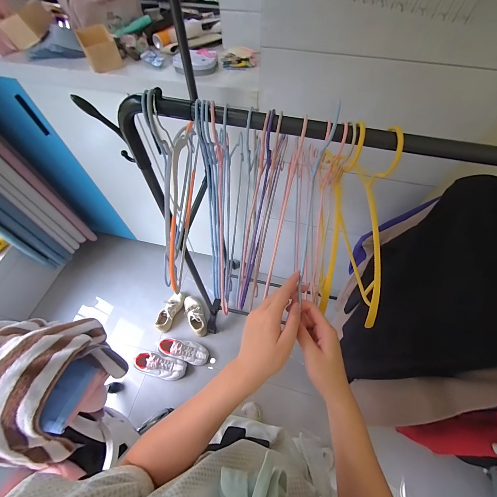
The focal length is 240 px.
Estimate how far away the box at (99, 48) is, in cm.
68.4
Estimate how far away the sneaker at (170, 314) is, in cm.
139.2
